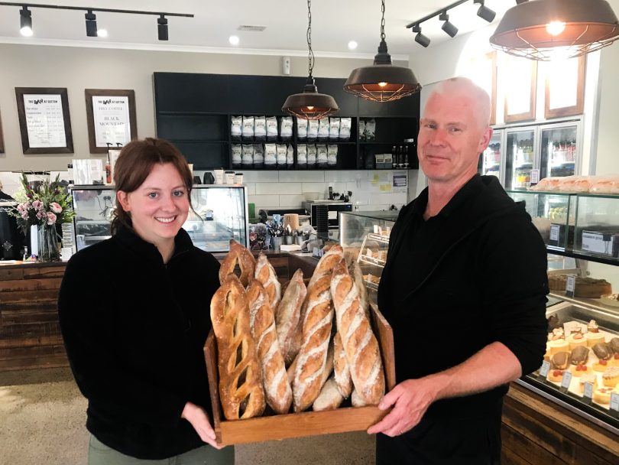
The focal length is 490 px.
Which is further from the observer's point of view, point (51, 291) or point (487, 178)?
point (51, 291)

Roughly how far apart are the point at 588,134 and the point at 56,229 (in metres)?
4.78

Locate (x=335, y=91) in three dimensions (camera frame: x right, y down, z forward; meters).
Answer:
(0.36, -1.92, 6.61)

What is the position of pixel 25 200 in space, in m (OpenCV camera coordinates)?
(-2.27, -0.25, 3.88)

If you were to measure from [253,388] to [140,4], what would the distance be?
180 inches

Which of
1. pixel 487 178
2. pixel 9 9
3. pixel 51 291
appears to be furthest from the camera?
pixel 9 9

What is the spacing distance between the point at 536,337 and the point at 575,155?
4.01 metres

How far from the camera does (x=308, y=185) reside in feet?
22.9

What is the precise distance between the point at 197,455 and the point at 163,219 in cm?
64

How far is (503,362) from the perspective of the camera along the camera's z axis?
1.04 m

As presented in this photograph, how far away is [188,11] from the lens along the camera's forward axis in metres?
4.78

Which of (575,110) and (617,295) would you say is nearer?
(617,295)

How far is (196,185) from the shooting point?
4.41 meters

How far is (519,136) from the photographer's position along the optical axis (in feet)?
16.4

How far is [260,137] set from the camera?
21.0 ft

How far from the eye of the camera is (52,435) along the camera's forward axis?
9.72 feet

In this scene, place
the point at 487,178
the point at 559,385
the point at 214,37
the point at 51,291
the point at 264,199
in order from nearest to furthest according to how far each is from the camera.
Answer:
the point at 487,178
the point at 559,385
the point at 51,291
the point at 214,37
the point at 264,199

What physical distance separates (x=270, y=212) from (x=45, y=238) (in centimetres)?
324

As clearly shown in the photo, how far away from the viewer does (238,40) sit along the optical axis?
5.98 meters

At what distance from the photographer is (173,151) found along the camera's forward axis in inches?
50.6

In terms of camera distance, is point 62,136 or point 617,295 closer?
point 617,295

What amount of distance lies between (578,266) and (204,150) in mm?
5129

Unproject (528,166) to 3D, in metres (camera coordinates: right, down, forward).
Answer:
(2.22, -0.67, 4.92)
